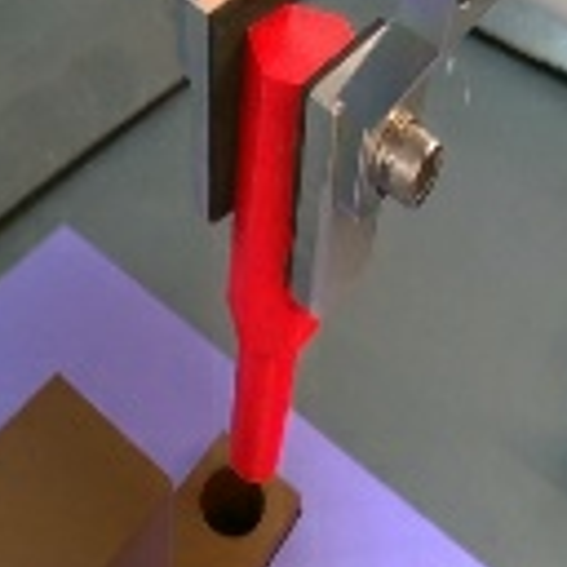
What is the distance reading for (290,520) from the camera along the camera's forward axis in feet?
0.673

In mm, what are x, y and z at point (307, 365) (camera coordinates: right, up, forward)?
(11, -29, 324)

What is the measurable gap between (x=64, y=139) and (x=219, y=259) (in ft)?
0.332

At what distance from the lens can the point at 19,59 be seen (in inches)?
14.30

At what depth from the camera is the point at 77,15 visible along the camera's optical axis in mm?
391

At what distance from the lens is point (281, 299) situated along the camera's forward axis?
6.02 inches

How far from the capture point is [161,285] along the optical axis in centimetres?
34.3

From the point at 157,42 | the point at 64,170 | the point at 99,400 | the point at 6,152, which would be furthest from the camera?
the point at 157,42

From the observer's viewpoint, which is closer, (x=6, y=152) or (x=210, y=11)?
(x=210, y=11)

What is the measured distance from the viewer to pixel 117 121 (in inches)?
15.83

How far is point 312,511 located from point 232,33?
12.2 cm

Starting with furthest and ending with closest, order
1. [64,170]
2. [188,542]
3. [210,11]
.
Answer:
[64,170], [188,542], [210,11]

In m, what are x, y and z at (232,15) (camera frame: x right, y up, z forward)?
(-0.010, 0.037, 0.131)

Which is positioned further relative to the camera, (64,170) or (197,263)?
(64,170)

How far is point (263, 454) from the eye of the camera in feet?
0.603

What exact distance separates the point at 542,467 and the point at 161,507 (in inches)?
9.09

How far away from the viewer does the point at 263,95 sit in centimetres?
12.9

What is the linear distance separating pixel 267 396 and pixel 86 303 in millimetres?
108

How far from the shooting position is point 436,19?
0.098 m

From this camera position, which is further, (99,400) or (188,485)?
(99,400)

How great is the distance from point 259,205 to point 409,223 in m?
0.265

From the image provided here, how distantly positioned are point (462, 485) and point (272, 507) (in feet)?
0.402

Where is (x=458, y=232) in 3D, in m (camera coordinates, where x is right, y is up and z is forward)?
(0.096, 0.020, 0.395)
